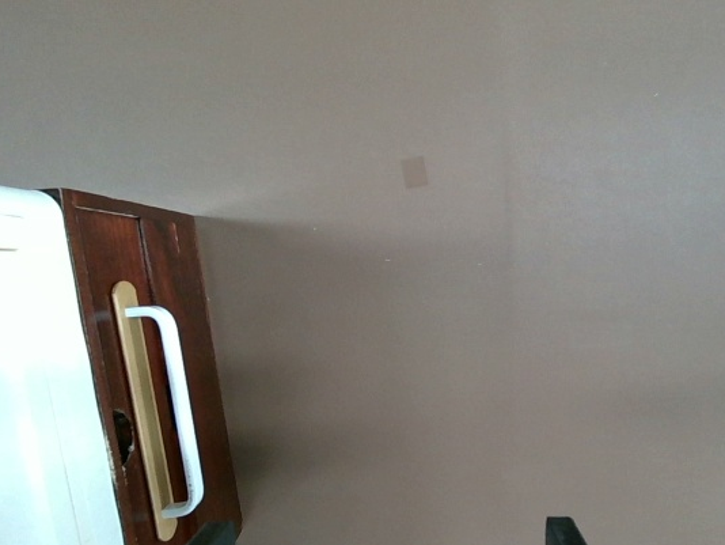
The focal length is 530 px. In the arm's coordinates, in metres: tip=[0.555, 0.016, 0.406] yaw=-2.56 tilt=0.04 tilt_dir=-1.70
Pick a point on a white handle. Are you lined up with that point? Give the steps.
White handle: pixel (158, 313)
Where the gripper would land: (403, 330)
Offset right in the image ~ -0.184 m
Offset up in the image ~ 0.037 m
Image right, in the arm's axes = (cos(yaw), sin(yaw)) = (cos(-2.56), sin(-2.56)) = (-0.836, -0.549)
Image up, in the arm's axes = (-sin(yaw), cos(yaw)) = (0.549, -0.836)
Move = offset right * image right + offset up * image up = -0.184 * (-0.836, -0.549) + 0.037 * (0.549, -0.836) = (0.174, 0.070) m
Target = tip + move = (0.555, 0.016) + (0.174, 0.070) = (0.729, 0.086) m
Length of the move = sqrt(0.174**2 + 0.070**2) = 0.188 m
Lined up (within 0.02 m)? 0.188 >= 0.02, so no
